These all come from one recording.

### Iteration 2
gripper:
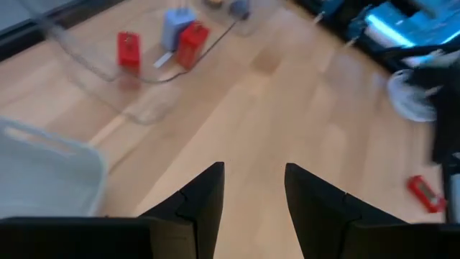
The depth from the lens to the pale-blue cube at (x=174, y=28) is 0.344 m.
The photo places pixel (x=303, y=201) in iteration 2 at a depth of 0.083 m.
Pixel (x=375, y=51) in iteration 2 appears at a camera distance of 0.615 m.

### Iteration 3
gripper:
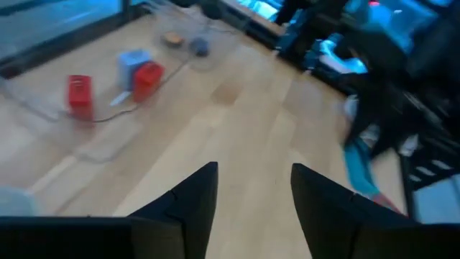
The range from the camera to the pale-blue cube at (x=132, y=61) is 0.361 m.
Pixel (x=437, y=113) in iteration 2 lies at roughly 0.263 m from the camera.
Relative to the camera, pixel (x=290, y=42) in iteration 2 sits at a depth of 0.525 m.
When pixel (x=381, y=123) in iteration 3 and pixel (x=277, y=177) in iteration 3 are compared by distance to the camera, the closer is pixel (x=381, y=123) in iteration 3.
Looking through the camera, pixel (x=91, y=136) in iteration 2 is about 0.280 m away.
